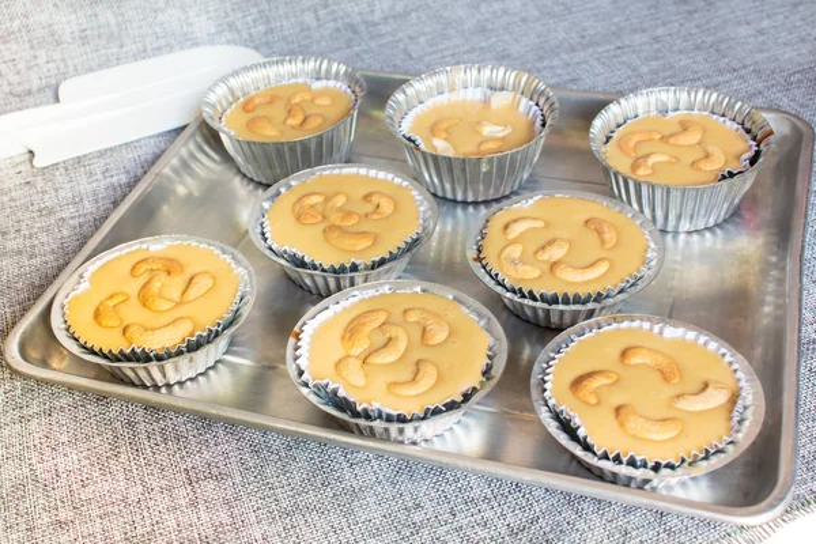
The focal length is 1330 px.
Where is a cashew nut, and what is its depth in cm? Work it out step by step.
Pixel: (159, 333)
Edges: (125, 337), (192, 329)
Size in pixels = √((192 - 125)² + (337 - 329)²) = 67 px
Physical size ≈ 2.5 cm
Distance = focal length × physical size / size in pixels = 1330 × 2.5 / 67 = 49.6 cm
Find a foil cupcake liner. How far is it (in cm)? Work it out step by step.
Pixel: (631, 461)
Edges: (531, 393), (762, 420)
Size in pixels = √((762 - 531)² + (420 - 393)²) = 233 px
Physical size ≈ 8.0 cm
Distance = focal length × physical size / size in pixels = 1330 × 8.0 / 233 = 45.7 cm
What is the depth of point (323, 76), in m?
0.661
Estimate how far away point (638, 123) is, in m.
0.607
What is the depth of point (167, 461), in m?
0.477
